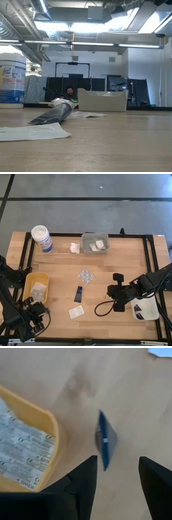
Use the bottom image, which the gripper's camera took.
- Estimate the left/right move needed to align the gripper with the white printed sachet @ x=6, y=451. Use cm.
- The lateral shift required before the jaws line up with the white printed sachet @ x=6, y=451 is 14.8 centimetres to the left.
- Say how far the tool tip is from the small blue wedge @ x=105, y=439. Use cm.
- The straight-line distance between the gripper tips and the small blue wedge @ x=105, y=439 is 2.7 centimetres.
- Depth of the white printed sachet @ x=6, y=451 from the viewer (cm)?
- From the viewpoint of this photo, the white printed sachet @ x=6, y=451 is 21.7 centimetres away.
